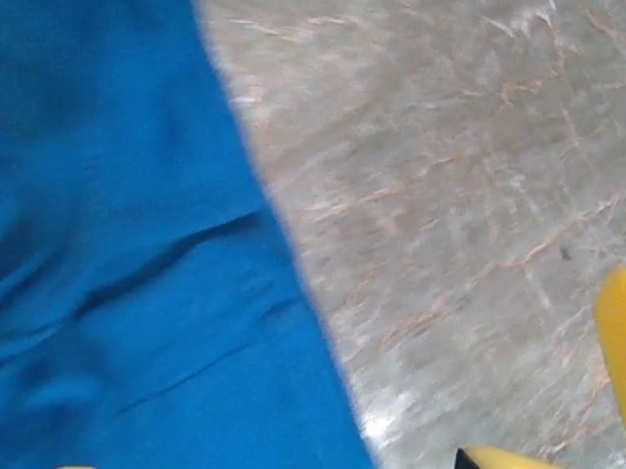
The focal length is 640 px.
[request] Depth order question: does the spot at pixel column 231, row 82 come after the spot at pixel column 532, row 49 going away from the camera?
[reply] No.
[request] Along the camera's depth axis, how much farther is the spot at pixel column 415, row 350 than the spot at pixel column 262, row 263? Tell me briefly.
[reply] Just about 36 mm.
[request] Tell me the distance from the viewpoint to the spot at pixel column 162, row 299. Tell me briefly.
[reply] Roughly 218 mm from the viewpoint.
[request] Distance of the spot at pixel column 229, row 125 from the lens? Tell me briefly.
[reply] 228 mm.
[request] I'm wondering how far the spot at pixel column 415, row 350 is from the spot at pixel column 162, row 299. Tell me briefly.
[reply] 110 mm
